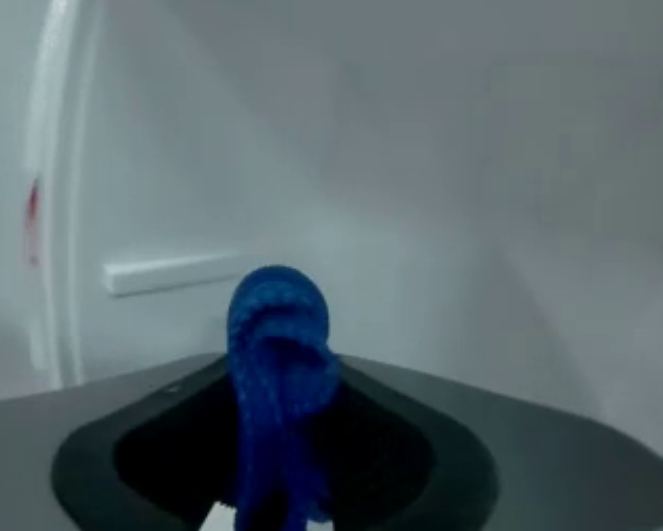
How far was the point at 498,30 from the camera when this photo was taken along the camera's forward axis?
0.13 m

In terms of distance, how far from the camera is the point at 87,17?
3.01 inches

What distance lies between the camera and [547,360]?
16.6 cm

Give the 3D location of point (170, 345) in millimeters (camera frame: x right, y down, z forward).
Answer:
(-80, 43, 151)

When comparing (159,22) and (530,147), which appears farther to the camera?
(530,147)

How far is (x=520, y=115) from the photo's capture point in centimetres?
14.6

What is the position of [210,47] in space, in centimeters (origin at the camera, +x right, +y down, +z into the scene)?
(-5.5, -10.1, 12.0)

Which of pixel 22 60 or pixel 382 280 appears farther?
pixel 382 280

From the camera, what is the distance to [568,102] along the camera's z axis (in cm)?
13.1

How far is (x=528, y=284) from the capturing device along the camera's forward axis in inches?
6.54

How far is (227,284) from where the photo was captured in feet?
0.56

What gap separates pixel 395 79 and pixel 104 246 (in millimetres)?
180

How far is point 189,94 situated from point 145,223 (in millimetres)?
63

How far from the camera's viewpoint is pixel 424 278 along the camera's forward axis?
0.20 meters

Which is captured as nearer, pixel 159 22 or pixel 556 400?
pixel 159 22

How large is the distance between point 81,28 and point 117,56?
0.02 metres

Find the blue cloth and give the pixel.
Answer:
(280,411)
